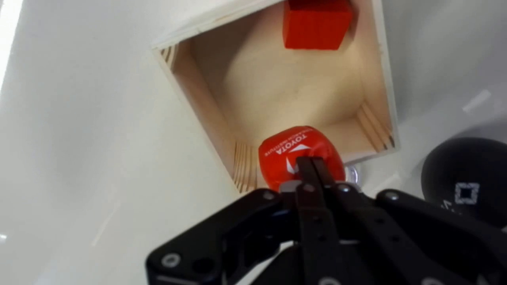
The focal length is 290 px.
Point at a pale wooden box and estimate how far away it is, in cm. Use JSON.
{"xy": [258, 88], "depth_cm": 24.9}
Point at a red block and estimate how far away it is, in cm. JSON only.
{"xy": [317, 19], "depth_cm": 18.8}
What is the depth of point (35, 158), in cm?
29.0
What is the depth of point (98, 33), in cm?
22.6
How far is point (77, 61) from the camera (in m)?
0.237
